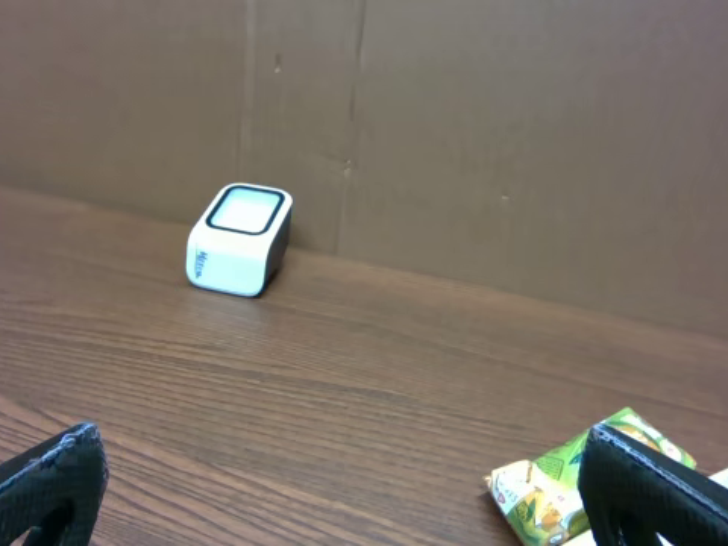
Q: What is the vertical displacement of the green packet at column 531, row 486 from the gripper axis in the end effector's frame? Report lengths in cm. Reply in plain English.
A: 15.9 cm down.
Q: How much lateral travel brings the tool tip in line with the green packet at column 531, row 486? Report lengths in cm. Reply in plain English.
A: Maybe 11.0 cm right.
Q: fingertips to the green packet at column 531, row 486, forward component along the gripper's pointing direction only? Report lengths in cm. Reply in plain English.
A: Around 13.5 cm forward.
